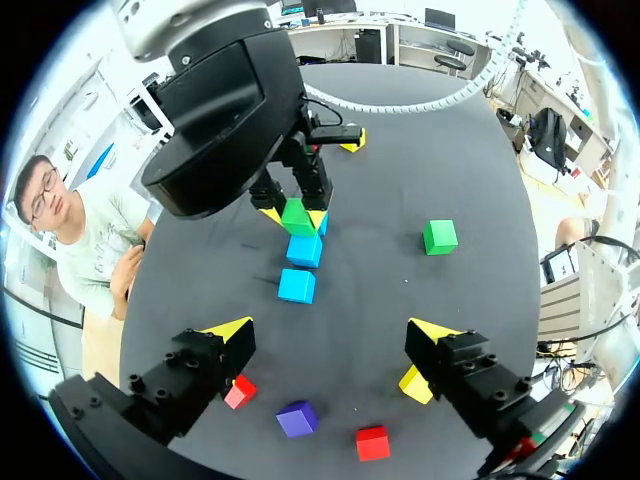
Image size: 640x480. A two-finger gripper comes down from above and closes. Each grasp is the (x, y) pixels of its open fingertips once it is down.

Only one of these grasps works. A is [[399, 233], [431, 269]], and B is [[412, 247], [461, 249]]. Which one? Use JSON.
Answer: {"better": "B", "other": "slips"}

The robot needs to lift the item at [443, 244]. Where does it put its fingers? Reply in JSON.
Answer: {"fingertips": [[408, 242], [463, 240]]}

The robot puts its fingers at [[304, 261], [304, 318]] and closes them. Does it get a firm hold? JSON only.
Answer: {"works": false, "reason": "blocked"}

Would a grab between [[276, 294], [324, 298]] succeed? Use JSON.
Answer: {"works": true}

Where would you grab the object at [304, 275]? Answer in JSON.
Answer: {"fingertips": [[272, 292], [330, 295]]}

